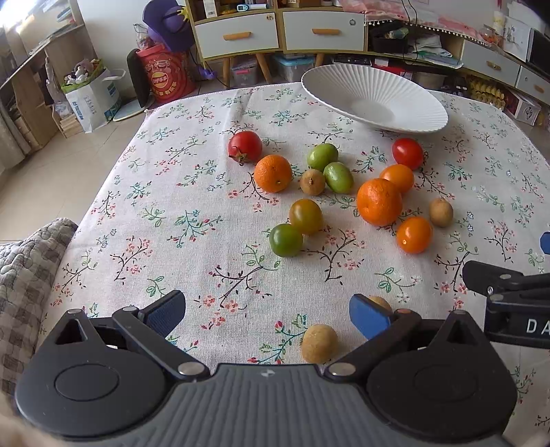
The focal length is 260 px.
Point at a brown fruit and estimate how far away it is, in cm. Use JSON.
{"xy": [312, 180], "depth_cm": 23.0}
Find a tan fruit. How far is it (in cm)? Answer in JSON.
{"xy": [440, 208], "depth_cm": 19.8}
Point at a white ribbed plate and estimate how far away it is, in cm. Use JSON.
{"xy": [378, 98], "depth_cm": 32.5}
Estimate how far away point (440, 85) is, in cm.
95.1
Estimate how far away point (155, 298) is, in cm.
20.3
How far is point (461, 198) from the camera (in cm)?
22.2
